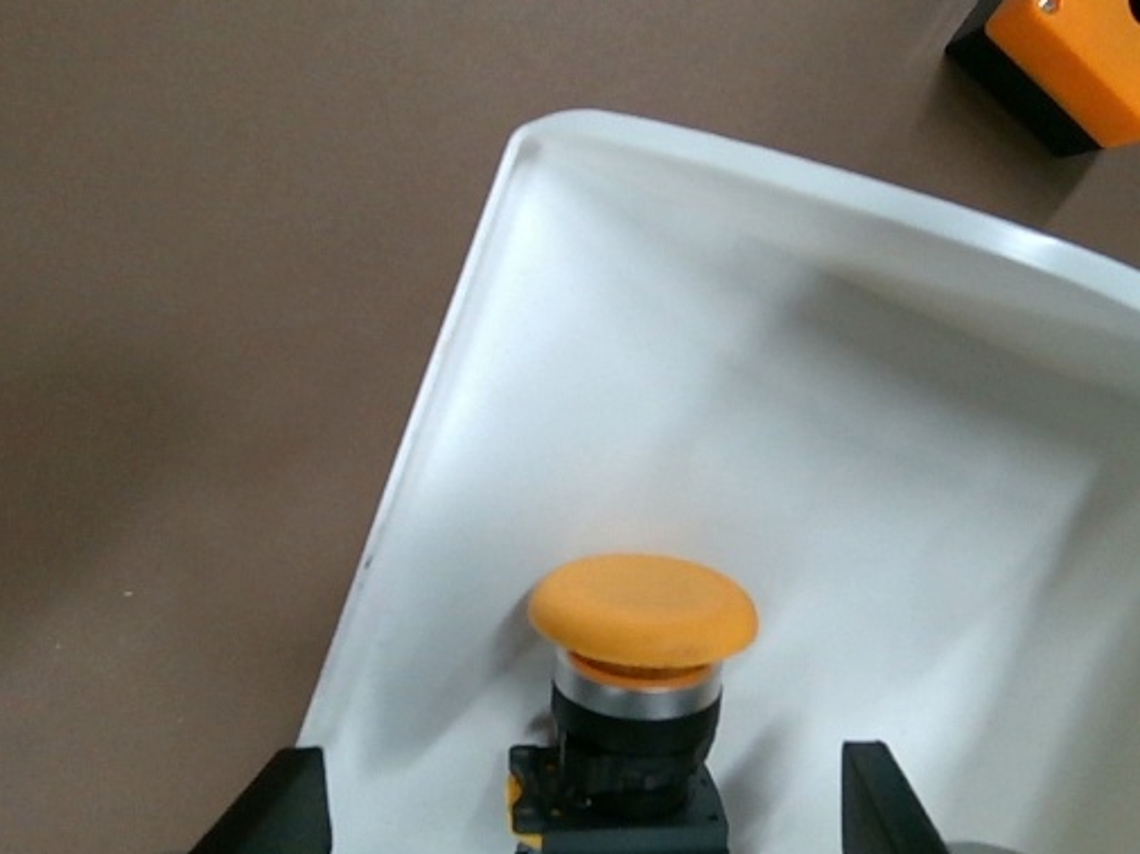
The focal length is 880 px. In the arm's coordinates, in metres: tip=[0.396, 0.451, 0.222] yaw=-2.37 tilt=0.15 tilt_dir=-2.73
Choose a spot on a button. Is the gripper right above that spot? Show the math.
Button: at (637, 742)
Where the gripper would land: (584, 757)
Offset right in the image ≈ 0.008 m
Offset up in the image ≈ 0.010 m
Image right, in the arm's axes = (cos(yaw), sin(yaw)) = (cos(-2.37), sin(-2.37)) = (-0.717, -0.697)
Image up, in the arm's axes = (-sin(yaw), cos(yaw)) = (0.697, -0.717)
Move = offset right × image right + offset up × image up = 0.008 × (-0.717, -0.697) + 0.010 × (0.697, -0.717) = (0.001, -0.013) m
New position = tip + move = (0.396, 0.451) + (0.001, -0.013) = (0.397, 0.438) m
Length of the move = √(0.001² + (-0.013)²) = 0.013 m
Lined up (within 0.02 m)? 0.013 < 0.02, so yes
